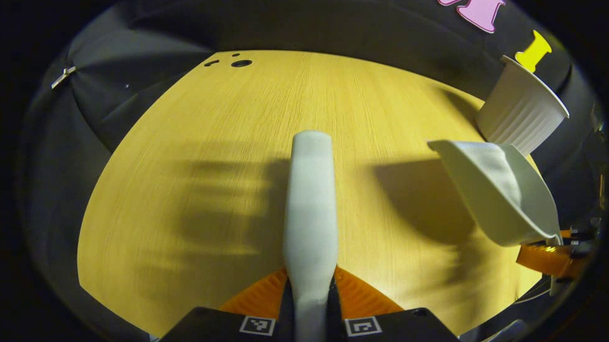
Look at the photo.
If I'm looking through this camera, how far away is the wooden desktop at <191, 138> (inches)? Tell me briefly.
Roughly 11 inches.
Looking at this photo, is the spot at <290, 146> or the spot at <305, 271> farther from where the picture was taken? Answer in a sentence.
The farther one is the spot at <290, 146>.
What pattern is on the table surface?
Fine wood grain
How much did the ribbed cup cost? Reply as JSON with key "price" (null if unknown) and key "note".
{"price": null, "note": "The photo can't show what the cup cost."}
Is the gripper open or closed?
Closed around a pale object
